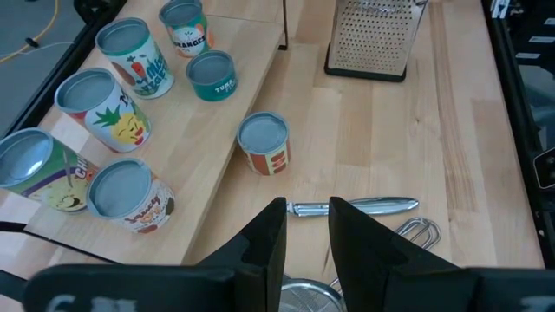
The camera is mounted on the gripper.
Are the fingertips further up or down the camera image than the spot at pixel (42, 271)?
up
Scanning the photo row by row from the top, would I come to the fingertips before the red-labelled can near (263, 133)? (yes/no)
no
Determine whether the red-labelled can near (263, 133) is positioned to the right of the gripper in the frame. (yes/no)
no
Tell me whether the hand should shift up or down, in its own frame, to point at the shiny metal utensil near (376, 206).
down
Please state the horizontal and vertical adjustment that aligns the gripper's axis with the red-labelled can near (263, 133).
3.2 cm left, 3.5 cm down
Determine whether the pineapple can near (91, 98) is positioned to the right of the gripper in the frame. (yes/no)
no
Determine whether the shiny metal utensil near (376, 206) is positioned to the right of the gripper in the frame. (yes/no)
yes
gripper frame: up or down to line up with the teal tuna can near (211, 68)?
up
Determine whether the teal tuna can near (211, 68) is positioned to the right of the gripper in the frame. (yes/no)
no
